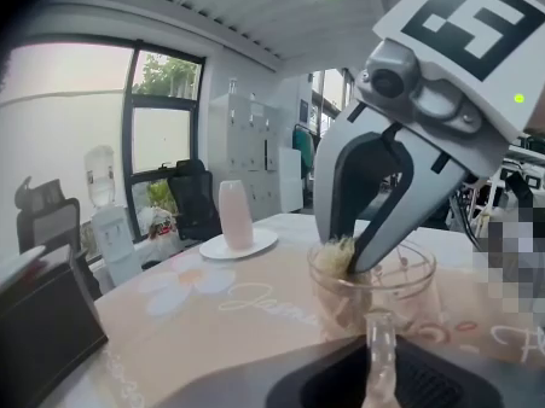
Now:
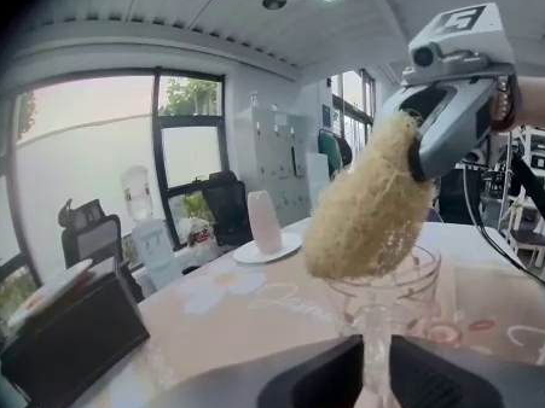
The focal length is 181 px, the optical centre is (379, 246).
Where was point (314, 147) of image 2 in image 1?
[288, 142]
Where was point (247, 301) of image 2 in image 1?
[216, 302]
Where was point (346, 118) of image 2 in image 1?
[323, 116]
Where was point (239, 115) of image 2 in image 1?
[215, 101]
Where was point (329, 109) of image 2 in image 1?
[307, 104]
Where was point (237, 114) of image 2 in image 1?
[213, 99]
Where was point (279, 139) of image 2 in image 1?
[253, 130]
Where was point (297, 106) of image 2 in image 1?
[275, 98]
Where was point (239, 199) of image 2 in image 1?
[205, 191]
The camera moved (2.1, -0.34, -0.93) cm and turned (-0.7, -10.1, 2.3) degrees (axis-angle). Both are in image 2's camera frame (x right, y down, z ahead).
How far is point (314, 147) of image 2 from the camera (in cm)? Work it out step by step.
Match in image 1: (288, 142)
Lens distortion: too large to triangulate
Estimated depth ≈ 274.1 cm
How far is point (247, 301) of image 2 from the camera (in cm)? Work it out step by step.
Match in image 1: (216, 302)
Lens distortion: too large to triangulate
Estimated depth ≈ 21.0 cm
